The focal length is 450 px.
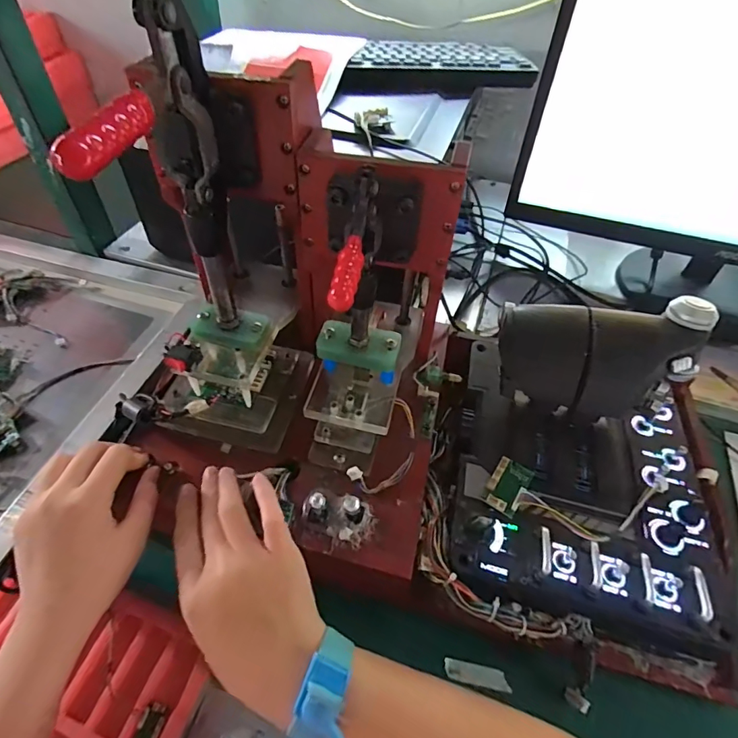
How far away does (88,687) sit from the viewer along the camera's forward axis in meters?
0.500

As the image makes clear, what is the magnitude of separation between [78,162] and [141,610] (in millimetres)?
560

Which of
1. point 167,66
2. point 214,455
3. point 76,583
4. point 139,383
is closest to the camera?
point 167,66

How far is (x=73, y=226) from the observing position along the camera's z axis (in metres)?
0.557

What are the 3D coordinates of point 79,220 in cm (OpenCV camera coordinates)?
(-38.4, -19.6, 55.6)

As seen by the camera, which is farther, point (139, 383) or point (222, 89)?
point (139, 383)

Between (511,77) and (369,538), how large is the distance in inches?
21.75

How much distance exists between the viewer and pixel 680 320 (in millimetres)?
370

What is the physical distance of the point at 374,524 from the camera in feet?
1.106

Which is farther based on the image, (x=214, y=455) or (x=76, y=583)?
(x=214, y=455)

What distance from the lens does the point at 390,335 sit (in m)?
0.339

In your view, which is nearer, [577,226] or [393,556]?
[393,556]

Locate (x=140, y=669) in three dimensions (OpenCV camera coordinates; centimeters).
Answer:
(-26.4, 34.3, 52.4)

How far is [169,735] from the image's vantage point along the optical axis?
495mm

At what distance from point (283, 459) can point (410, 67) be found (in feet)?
1.596

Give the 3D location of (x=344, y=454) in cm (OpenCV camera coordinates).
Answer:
(-2.0, 6.7, 36.0)

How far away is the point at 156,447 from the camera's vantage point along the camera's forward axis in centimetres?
36.6

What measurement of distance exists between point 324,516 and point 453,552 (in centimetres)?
9.6

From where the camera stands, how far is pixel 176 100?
218 mm

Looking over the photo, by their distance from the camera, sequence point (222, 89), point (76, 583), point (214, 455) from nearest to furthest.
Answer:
point (222, 89)
point (76, 583)
point (214, 455)

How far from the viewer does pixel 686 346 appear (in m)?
0.363

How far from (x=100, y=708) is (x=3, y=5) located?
2.404ft

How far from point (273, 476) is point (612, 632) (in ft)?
0.850
